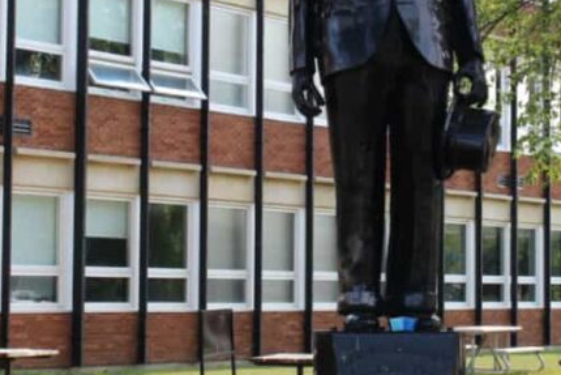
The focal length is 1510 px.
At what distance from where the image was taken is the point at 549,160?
19320mm

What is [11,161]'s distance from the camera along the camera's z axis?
24280mm

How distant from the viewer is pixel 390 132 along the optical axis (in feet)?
23.3

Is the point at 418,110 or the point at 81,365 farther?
the point at 81,365

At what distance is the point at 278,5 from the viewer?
2975cm

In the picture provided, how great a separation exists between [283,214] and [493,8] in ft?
42.6

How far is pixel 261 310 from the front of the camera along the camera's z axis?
28.9 m

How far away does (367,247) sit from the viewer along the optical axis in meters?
7.04

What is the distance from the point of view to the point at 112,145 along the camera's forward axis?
26.0 m

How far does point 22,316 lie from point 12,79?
12.5ft

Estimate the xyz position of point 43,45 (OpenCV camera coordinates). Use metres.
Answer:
(-3.91, -2.35, 25.25)

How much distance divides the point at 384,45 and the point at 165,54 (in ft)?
68.3

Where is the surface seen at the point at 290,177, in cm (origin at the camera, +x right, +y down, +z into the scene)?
(19, -20, 2953)

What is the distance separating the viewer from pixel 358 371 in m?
6.48

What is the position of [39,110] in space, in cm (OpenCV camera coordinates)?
(-392, -126, 2488)

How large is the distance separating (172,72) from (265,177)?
2.98 metres

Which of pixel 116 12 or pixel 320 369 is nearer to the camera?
pixel 320 369

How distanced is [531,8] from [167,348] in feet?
37.5

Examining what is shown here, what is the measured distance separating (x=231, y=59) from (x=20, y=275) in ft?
21.5

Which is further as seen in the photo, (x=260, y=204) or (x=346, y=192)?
(x=260, y=204)

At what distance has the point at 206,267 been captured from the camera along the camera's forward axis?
91.5 ft
